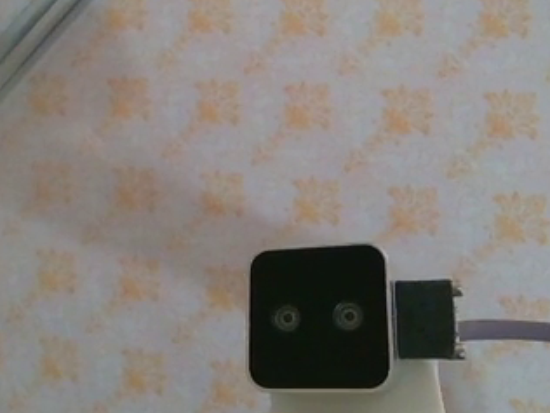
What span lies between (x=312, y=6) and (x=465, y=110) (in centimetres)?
18.2

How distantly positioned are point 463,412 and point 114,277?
368mm

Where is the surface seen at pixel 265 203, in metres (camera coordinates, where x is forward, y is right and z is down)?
(0.687, -0.010, -0.003)

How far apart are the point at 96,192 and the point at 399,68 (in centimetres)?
33.5

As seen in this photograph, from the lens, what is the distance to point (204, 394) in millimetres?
683

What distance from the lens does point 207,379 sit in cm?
68.3

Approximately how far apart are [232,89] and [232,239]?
153 millimetres

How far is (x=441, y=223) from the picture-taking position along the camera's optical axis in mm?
654

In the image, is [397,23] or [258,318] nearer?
[258,318]

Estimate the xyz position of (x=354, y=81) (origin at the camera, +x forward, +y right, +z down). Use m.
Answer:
(0.676, 0.077, -0.123)

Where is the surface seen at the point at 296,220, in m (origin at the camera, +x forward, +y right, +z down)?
(0.680, 0.021, 0.014)

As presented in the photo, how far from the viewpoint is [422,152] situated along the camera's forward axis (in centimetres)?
66.0

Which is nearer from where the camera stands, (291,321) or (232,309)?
(291,321)

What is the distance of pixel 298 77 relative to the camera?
0.69m

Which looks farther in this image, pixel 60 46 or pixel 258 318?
pixel 60 46

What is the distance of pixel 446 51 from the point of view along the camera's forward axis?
0.66m

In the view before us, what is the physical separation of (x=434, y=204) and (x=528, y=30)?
183mm

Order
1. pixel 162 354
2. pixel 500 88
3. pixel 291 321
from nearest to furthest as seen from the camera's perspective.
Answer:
pixel 291 321 < pixel 500 88 < pixel 162 354

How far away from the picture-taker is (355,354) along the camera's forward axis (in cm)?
19.7

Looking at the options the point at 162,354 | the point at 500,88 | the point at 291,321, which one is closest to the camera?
the point at 291,321

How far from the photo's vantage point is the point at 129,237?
0.71 m

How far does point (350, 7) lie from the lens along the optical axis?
0.68 m
